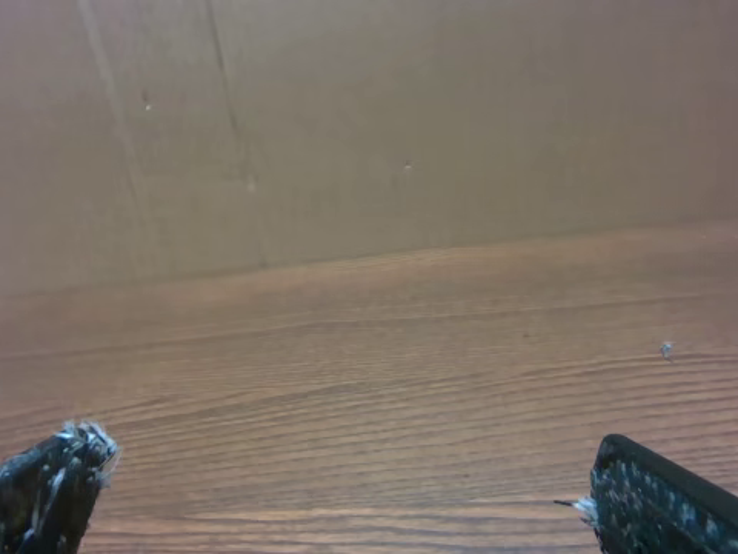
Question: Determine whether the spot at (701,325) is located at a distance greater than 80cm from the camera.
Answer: No

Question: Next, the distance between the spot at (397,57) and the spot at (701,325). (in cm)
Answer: roughly 38.7cm

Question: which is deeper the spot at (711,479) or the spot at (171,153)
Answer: Probably the spot at (171,153).

